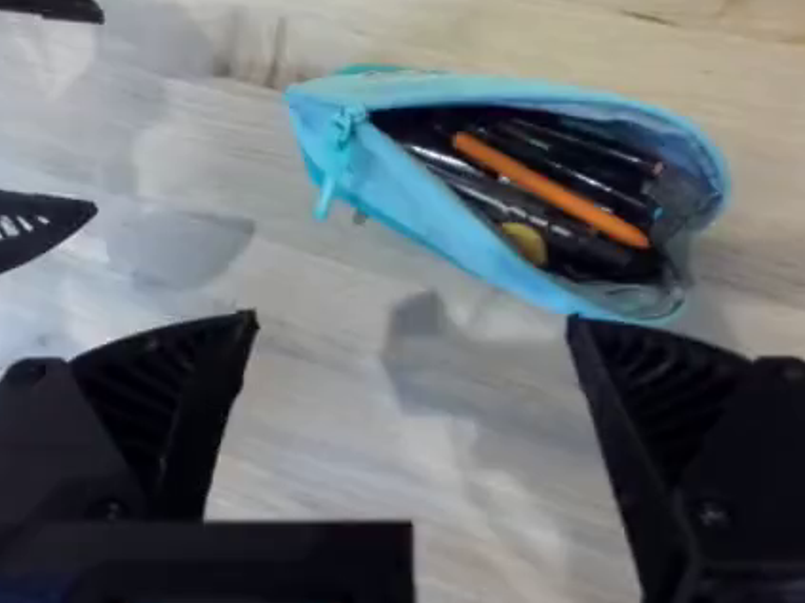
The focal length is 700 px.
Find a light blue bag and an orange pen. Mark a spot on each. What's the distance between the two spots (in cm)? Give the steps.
Light blue bag: pixel (415, 200), depth ≈ 33.8 cm
Orange pen: pixel (552, 191), depth ≈ 36.1 cm
Offset across the image ≈ 7.2 cm
Depth offset = 36.1 − 33.8 = 2.3 cm
Straight-line distance = √(offset across the image² + depth offset²) = √(7.2² + 2.3²) = 7.6 cm
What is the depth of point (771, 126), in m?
0.38
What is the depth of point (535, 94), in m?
0.31
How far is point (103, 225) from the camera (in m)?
0.46
